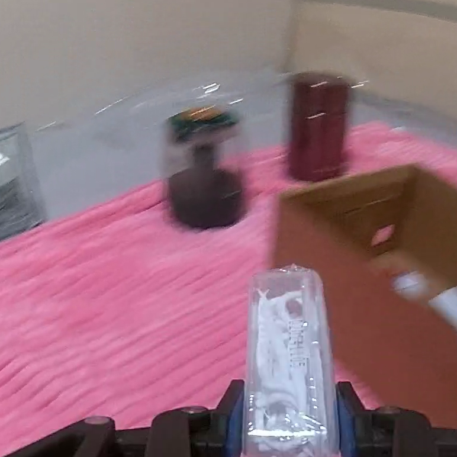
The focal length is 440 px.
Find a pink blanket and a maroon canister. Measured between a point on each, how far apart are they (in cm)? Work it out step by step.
Pink blanket: at (108, 310), depth ≈ 46.5 cm
Maroon canister: at (319, 96), depth ≈ 68.3 cm
Difference in the image plane ≈ 42.0 cm
Depth difference = 68.3 - 46.5 = 21.8 cm
Straight-line distance = √(difference in the image plane² + depth difference²) = √(42.0² + 21.8²) = 47.3 cm
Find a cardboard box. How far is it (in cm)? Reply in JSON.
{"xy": [358, 229], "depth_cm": 50.5}
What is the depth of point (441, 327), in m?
0.290
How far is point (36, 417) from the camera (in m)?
0.343
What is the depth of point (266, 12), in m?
1.343
